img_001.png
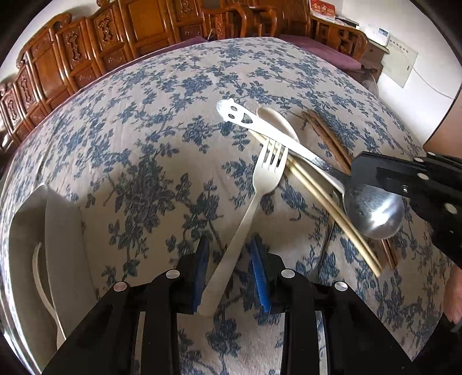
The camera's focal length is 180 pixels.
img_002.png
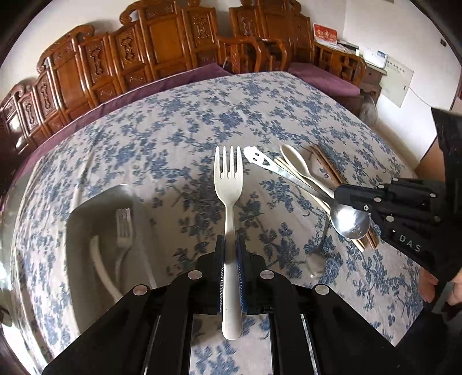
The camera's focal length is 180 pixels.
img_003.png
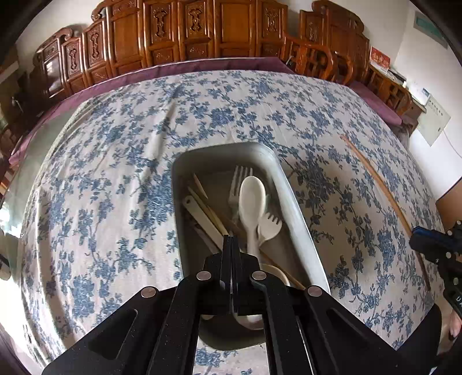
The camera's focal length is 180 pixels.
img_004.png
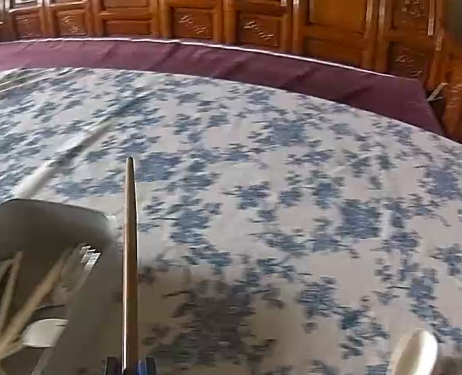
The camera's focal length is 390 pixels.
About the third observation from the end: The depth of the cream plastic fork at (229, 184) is 170 millimeters.
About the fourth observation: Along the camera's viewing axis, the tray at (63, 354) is 208 millimeters out.
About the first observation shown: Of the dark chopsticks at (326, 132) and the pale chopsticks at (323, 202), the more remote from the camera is the dark chopsticks.
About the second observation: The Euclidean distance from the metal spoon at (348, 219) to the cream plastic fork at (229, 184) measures 128 millimeters.
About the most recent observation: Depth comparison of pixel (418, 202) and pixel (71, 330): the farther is pixel (418, 202).
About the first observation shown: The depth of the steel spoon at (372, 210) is 87 millimeters.
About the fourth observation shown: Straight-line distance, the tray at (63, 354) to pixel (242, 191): 253 millimeters.
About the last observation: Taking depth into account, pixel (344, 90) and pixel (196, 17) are 567 millimeters apart.
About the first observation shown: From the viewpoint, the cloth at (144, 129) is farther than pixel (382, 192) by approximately 116 millimeters.
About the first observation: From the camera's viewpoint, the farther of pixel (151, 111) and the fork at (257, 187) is pixel (151, 111).
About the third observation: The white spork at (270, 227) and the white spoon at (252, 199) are 38 millimeters apart.
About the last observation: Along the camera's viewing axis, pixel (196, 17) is 1231 millimeters out.
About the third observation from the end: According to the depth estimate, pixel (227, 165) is 184 millimeters from the camera.
